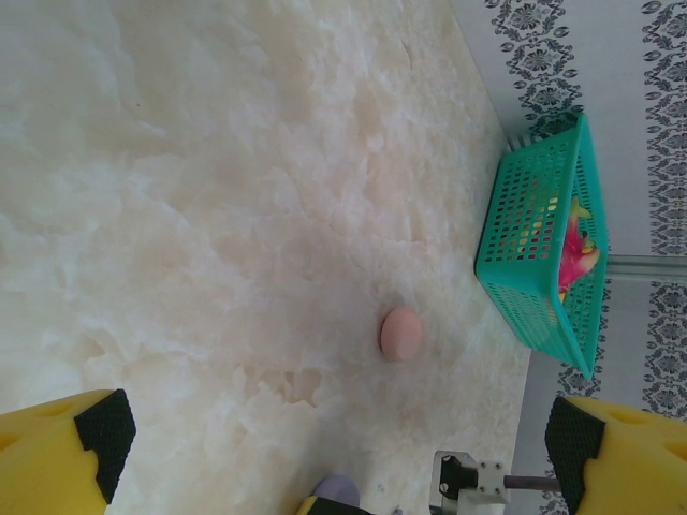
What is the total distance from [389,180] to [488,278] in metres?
0.227

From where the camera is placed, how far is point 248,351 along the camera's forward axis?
260 millimetres

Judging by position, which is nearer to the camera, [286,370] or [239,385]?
[239,385]

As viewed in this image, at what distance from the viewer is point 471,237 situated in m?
0.530

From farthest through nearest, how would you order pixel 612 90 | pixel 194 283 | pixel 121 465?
1. pixel 612 90
2. pixel 194 283
3. pixel 121 465

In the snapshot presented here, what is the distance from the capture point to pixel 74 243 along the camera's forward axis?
7.19 inches

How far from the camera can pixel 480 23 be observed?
0.465m

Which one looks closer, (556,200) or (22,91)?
(22,91)

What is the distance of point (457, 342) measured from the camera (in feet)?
1.677

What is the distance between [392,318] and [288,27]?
0.238 meters

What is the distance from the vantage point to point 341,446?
0.339 m

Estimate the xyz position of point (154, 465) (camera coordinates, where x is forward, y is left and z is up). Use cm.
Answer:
(21.5, 9.4, -10.5)

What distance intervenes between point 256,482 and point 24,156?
8.79 inches

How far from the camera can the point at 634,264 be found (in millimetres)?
798

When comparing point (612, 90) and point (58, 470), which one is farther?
point (612, 90)

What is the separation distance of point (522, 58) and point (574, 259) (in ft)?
0.860

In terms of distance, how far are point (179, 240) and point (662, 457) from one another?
0.210 m

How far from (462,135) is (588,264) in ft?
0.834

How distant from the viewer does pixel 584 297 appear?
72.5cm

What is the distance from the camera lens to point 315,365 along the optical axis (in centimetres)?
31.0

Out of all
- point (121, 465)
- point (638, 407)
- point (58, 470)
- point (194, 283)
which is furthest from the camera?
point (638, 407)

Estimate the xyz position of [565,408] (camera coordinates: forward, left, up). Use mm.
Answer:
(87, -47, -31)

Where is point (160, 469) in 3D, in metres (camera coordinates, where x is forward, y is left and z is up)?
(0.218, 0.091, -0.108)
